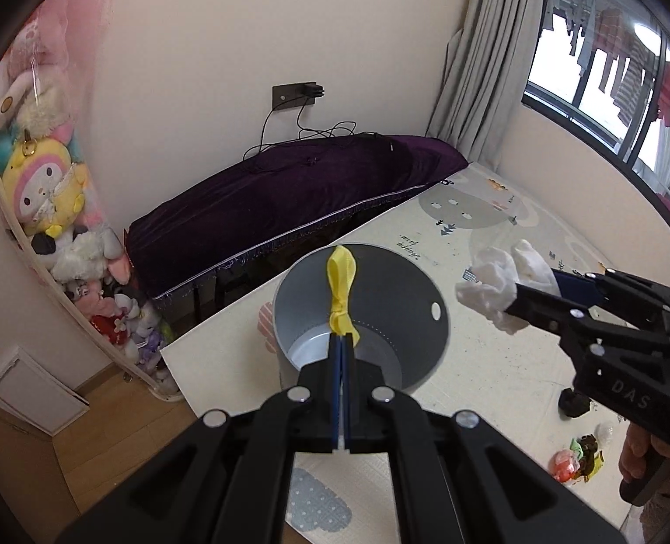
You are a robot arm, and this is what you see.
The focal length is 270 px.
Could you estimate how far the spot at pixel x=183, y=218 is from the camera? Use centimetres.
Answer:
61.7
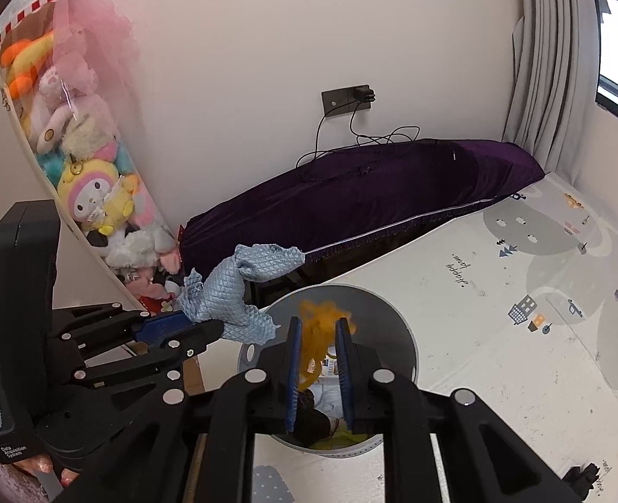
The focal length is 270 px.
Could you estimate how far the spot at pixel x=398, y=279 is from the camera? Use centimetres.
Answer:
67.2
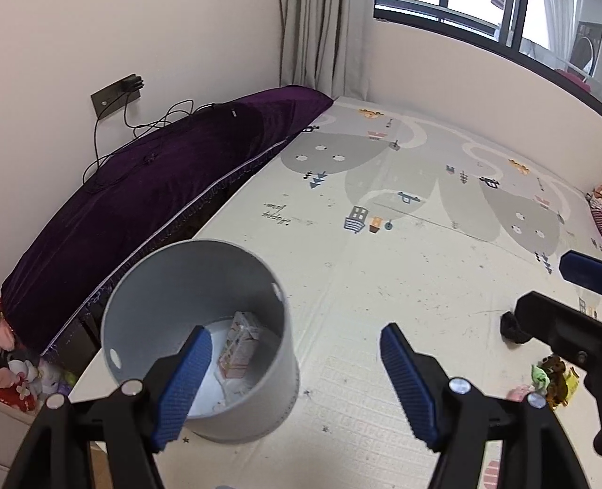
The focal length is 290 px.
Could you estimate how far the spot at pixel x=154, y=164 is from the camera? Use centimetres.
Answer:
70.0
